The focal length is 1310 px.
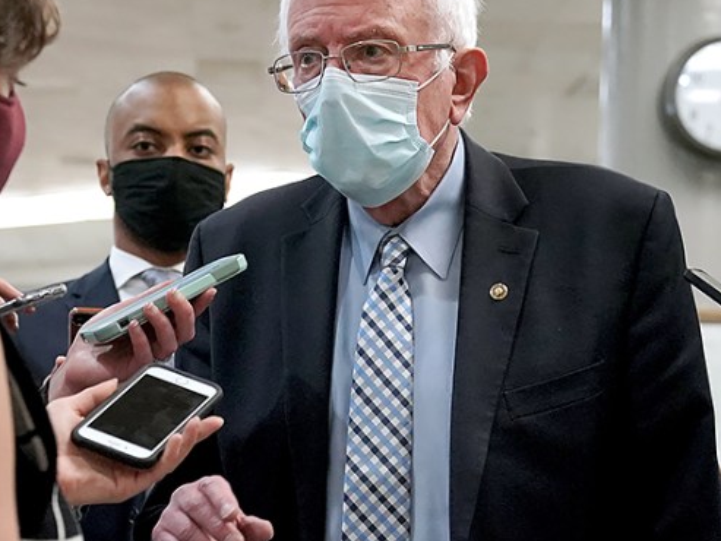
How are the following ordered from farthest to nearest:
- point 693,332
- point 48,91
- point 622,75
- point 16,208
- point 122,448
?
1. point 16,208
2. point 48,91
3. point 622,75
4. point 693,332
5. point 122,448

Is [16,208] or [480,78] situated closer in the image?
[480,78]

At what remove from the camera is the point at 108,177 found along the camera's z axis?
3.63 meters

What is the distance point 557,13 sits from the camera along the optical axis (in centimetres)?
788

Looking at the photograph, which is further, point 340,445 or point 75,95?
point 75,95

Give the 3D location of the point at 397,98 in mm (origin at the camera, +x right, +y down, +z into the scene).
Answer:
(57, -269, 2064)

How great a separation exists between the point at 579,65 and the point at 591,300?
736 cm

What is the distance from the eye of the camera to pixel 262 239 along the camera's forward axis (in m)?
2.13

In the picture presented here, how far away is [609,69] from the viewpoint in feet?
15.8

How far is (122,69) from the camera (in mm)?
8772

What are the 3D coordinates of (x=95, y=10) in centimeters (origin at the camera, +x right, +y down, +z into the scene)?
(-155, -152, 762)

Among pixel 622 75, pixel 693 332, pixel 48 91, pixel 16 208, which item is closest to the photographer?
pixel 693 332

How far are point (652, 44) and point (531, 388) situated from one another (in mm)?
3121

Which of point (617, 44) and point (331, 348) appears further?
point (617, 44)

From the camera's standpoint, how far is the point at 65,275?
17971mm

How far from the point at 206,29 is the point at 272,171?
402 cm

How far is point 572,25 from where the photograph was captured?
8.10 m

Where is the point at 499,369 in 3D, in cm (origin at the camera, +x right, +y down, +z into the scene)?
(20, 14, 187)

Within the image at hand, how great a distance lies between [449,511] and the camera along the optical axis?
182cm

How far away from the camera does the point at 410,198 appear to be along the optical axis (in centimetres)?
208

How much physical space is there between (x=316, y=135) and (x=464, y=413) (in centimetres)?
51

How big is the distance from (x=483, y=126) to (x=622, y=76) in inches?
233

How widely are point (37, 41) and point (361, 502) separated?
93 centimetres
